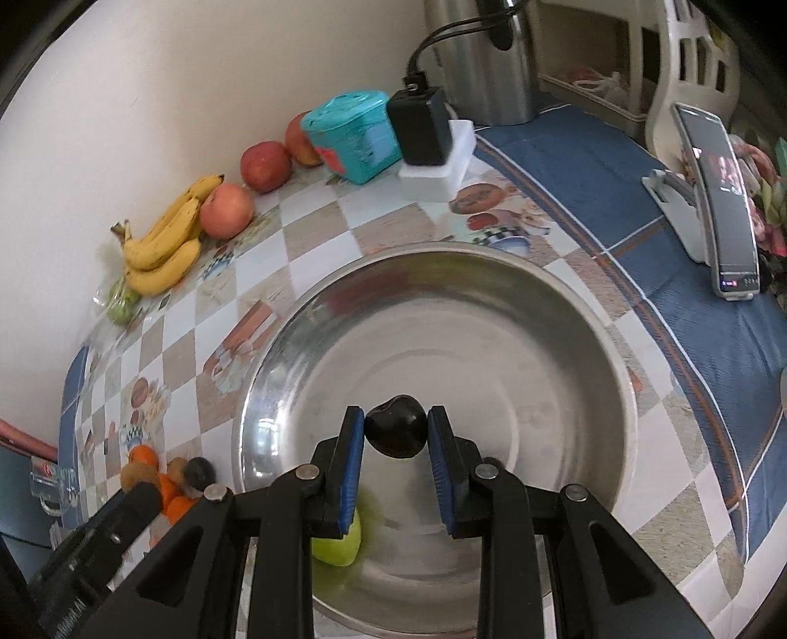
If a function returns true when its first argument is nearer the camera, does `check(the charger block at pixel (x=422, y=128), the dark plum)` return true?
No
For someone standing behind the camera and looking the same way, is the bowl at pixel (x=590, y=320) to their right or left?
Right
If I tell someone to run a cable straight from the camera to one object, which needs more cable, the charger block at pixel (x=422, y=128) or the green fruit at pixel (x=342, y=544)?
The charger block
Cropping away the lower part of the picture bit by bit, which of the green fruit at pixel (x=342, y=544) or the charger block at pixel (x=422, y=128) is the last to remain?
The charger block
